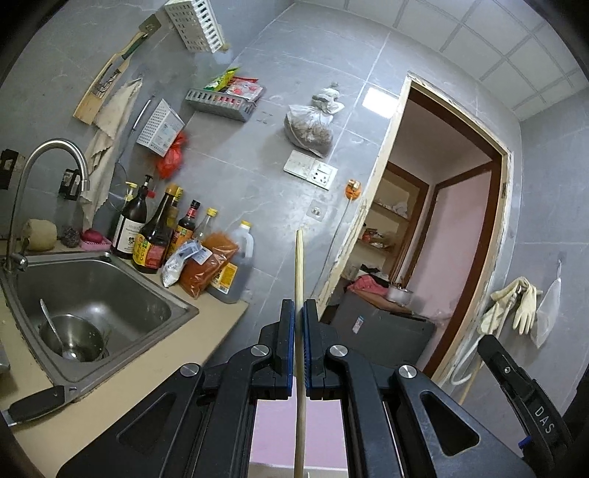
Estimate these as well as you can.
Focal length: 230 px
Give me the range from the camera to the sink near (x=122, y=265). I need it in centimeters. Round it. 50 cm
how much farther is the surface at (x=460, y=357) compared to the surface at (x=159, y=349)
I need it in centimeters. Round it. 44 cm
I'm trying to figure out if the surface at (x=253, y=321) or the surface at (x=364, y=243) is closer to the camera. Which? The surface at (x=253, y=321)
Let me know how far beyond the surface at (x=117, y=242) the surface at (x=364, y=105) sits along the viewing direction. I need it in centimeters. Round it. 22 cm
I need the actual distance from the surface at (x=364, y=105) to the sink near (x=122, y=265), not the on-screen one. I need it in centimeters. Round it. 100 cm
